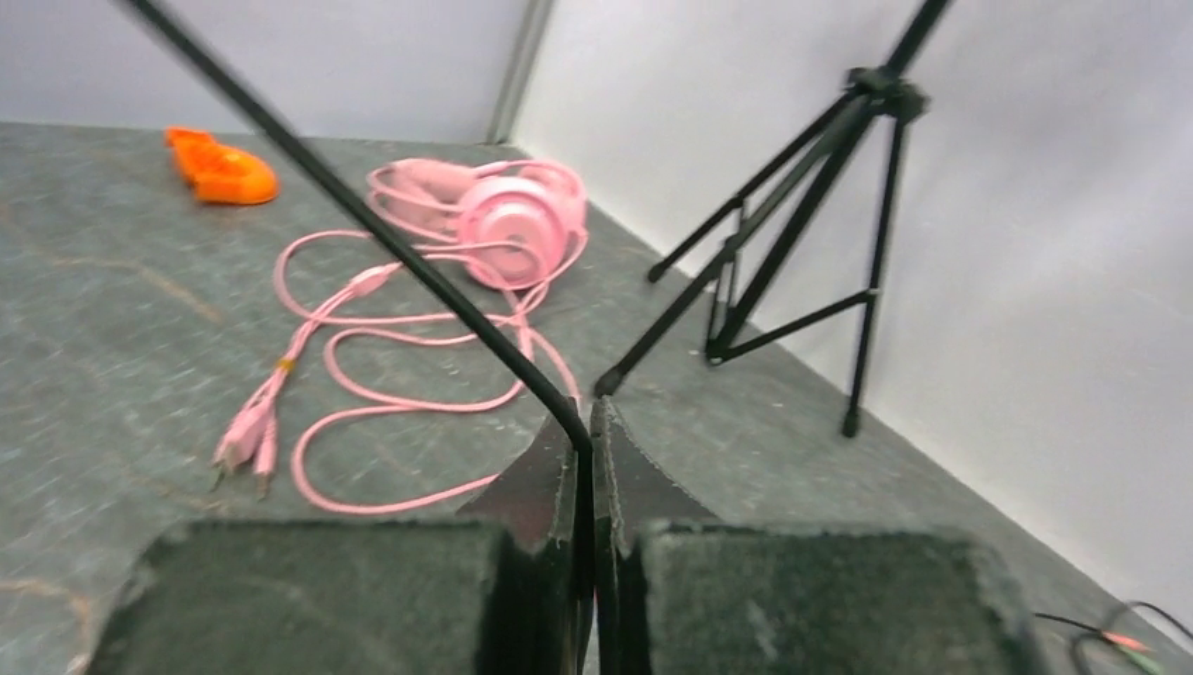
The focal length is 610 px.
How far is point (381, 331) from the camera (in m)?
0.459
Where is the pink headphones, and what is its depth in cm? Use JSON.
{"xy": [483, 211], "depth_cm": 52.8}
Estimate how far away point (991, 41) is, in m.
0.574
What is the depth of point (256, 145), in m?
0.621
